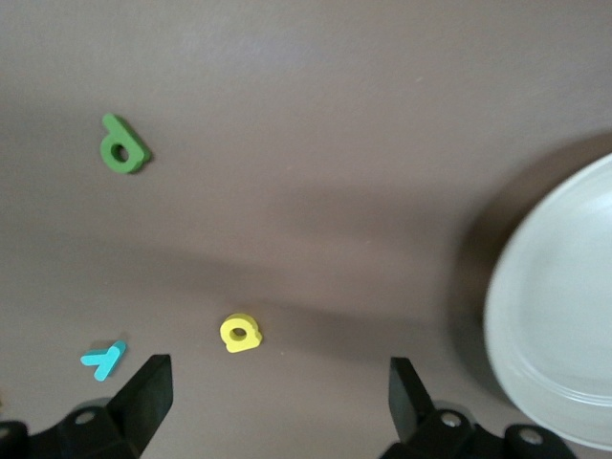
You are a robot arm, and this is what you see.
**Question:** Estimate how far from the lens pixel 220,83 is. Roughly is fine. Use a full sentence.
**Answer:** In this image, the depth of pixel 220,83 is roughly 0.21 meters.

**Question:** From pixel 114,444, how far is pixel 15,426? Roughly is fine. Use a full sentence.
**Answer:** The distance of pixel 114,444 from pixel 15,426 is about 0.04 meters.

**Question:** How distant is pixel 107,398 from pixel 229,50? Roughly is fine. Use a full sentence.
**Answer:** The straight-line distance between pixel 229,50 and pixel 107,398 is 0.27 meters.

